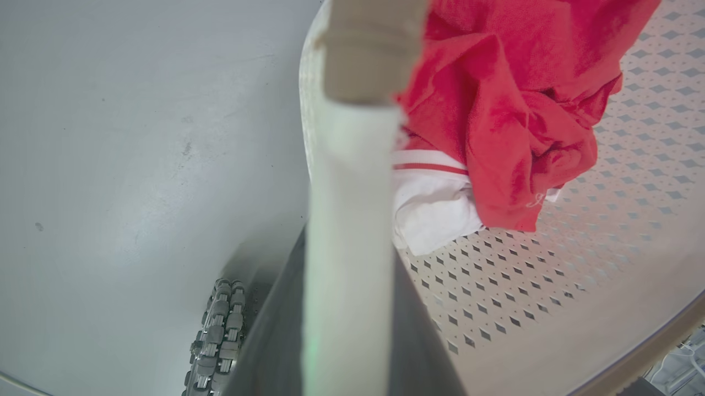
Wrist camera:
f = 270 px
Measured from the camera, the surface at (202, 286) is 0.48 m away.
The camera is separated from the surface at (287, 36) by 0.34 m.
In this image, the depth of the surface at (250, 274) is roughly 0.50 m.
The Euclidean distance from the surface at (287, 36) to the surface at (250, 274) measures 0.41 m.
